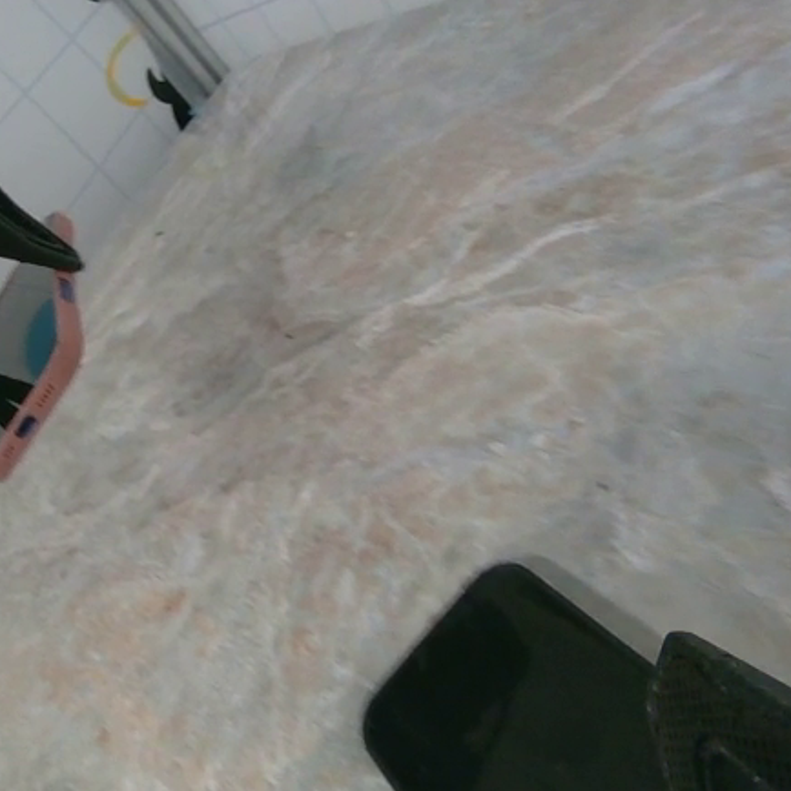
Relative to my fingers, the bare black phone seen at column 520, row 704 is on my right.
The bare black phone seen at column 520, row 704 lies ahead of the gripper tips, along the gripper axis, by 2.8 inches.
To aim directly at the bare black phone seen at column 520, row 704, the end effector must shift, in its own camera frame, down.
